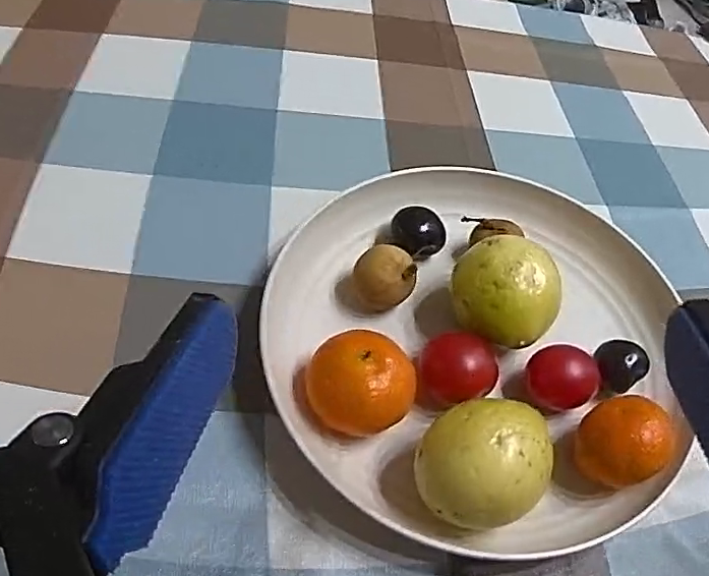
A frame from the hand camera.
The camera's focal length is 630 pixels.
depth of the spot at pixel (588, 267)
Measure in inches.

12.3

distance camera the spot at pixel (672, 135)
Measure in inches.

16.2

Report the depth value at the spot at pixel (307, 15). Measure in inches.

16.9

